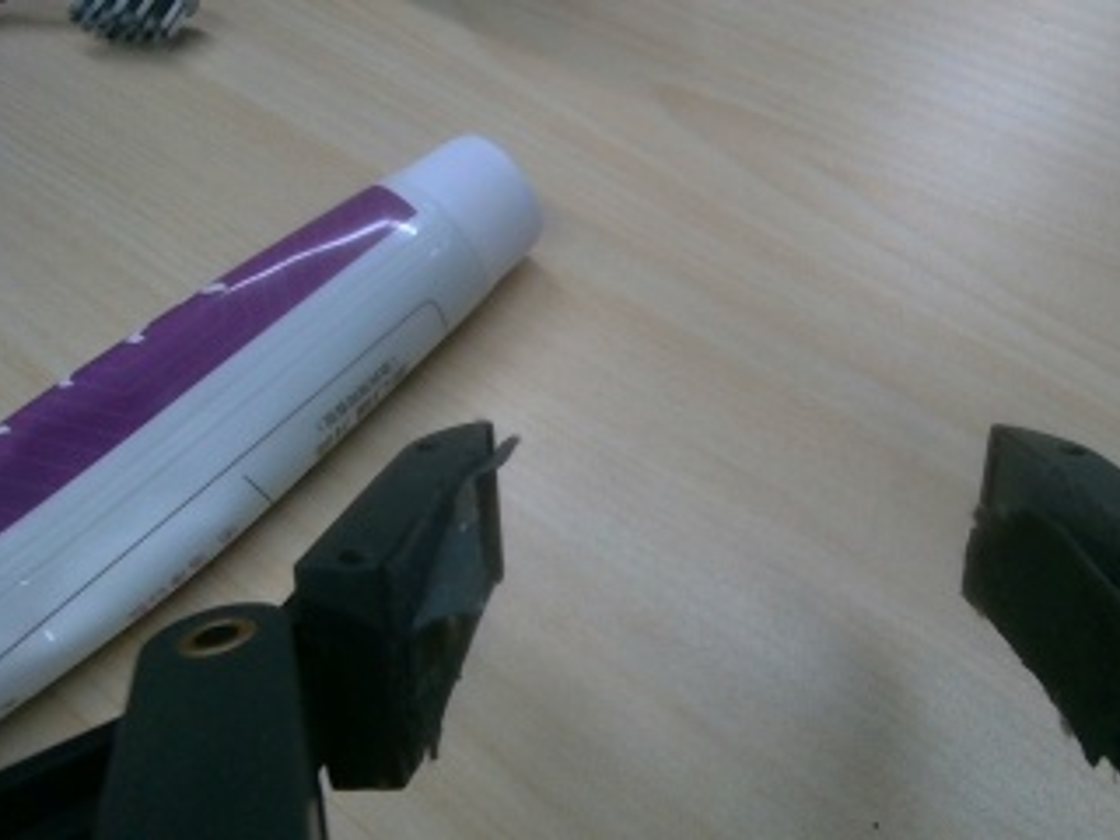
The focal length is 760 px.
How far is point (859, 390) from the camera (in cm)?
15.9
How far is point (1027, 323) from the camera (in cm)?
16.9
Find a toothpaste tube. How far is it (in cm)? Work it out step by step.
Location: (120, 481)
Opposite edges: (128, 340), (258, 514)
Span in the image = √((258 − 128)² + (514 − 340)²) = 217 px
Real span ≈ 3.5 cm
Depth = focal length × real span ÷ span in the image = 760 × 3.5 ÷ 217 = 12.3 cm
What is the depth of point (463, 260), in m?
0.14
